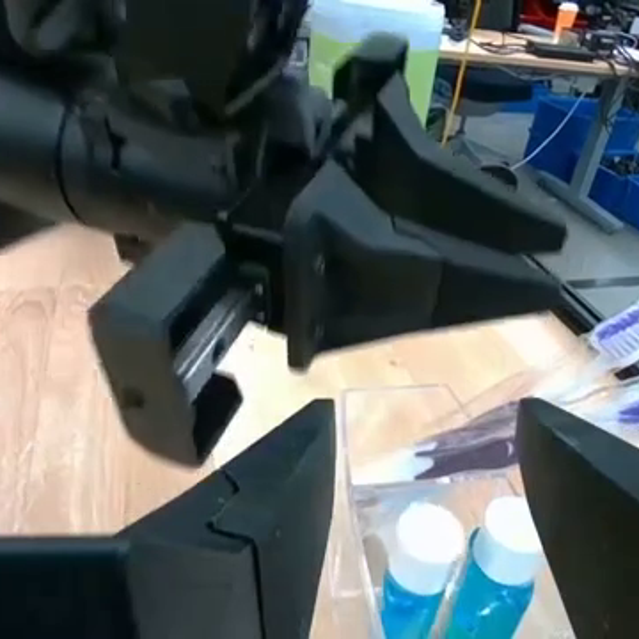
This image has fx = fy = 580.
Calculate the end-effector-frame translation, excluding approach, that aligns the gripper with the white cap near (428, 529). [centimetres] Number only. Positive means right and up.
[0.9, -7.4]
